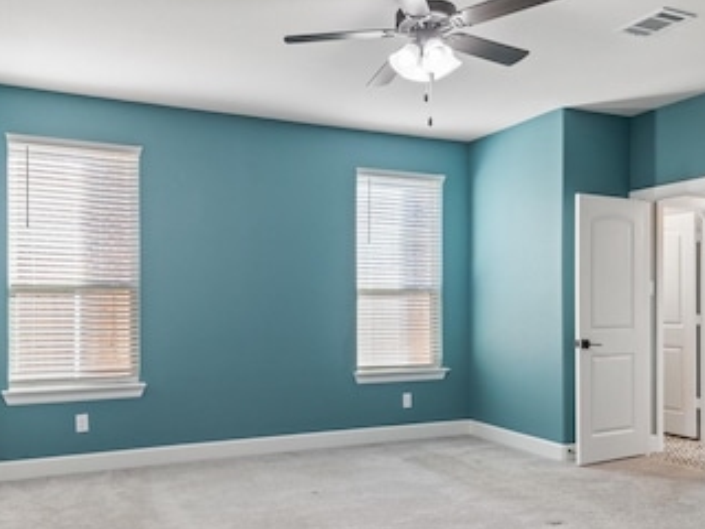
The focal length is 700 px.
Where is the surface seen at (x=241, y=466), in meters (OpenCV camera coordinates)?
(-0.83, 1.51, 5.05)

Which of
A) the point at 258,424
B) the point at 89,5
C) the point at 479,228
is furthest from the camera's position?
the point at 479,228

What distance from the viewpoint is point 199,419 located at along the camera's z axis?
527 centimetres

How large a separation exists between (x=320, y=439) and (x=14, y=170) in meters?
3.11

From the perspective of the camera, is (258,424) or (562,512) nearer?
(562,512)

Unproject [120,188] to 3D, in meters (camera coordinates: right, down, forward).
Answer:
(-1.72, -0.54, 5.14)

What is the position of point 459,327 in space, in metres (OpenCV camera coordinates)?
(0.98, 0.61, 6.54)

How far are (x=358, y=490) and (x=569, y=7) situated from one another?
302 centimetres

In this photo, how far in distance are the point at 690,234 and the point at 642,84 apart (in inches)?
87.8

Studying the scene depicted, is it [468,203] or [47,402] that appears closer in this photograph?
[47,402]

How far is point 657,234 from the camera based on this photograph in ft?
19.8

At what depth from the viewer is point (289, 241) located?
5776 mm

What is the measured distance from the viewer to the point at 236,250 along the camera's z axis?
18.2ft

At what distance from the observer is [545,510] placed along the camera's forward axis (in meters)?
4.06

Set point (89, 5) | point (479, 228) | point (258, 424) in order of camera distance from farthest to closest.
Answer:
point (479, 228) → point (258, 424) → point (89, 5)

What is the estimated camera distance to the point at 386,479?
4726 mm

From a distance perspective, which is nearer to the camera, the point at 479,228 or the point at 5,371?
the point at 5,371

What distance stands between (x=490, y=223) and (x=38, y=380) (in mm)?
3981

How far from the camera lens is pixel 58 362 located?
191 inches

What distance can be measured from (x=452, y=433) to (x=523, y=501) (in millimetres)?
2126

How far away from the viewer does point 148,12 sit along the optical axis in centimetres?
369

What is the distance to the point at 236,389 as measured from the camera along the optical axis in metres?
5.45

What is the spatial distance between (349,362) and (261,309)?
93cm
